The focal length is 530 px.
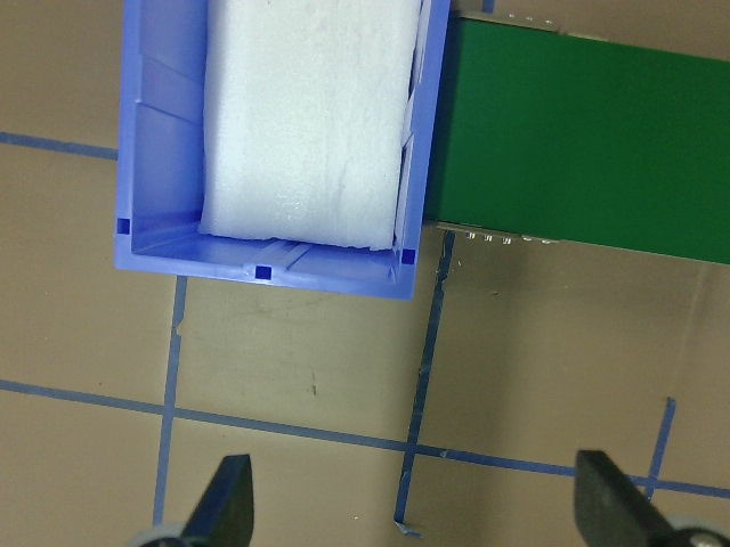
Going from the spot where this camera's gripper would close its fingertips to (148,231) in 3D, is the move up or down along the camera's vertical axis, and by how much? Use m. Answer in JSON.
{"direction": "up", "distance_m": 0.088}

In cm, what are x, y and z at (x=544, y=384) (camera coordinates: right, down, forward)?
(16.8, 10.4, 50.4)

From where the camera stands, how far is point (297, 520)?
0.531m

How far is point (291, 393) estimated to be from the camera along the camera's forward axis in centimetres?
51.0

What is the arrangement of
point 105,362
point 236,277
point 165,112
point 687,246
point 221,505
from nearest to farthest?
1. point 221,505
2. point 236,277
3. point 165,112
4. point 687,246
5. point 105,362

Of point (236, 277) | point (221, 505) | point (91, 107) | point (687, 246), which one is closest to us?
point (221, 505)

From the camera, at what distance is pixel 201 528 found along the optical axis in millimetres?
111

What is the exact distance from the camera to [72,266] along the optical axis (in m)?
0.494

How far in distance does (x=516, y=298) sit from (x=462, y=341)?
0.064 meters

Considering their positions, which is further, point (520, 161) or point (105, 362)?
point (105, 362)

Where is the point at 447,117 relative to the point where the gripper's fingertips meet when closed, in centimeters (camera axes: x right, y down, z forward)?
(4.7, -17.6, 23.7)

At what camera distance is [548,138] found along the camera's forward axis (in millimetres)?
398

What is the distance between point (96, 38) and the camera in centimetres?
46.0

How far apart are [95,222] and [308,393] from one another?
0.254 metres

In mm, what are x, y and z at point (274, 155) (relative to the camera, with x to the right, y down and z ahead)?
(-78, -100, 441)

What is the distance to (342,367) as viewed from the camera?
50.5cm

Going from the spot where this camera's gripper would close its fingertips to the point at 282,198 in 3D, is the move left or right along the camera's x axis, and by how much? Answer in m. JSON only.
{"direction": "left", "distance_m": 0.085}

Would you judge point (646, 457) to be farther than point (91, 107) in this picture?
Yes

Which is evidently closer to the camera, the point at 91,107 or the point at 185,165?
the point at 185,165

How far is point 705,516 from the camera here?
523 millimetres

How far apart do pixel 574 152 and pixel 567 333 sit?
17.9 cm

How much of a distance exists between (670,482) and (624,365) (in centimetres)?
13.2

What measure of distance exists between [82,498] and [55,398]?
10.8 centimetres

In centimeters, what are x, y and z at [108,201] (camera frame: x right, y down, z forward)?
(-23.7, -6.8, 48.3)

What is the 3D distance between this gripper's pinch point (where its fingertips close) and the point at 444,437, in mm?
373

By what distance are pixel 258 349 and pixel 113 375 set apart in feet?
0.472

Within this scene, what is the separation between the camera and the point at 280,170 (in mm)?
443
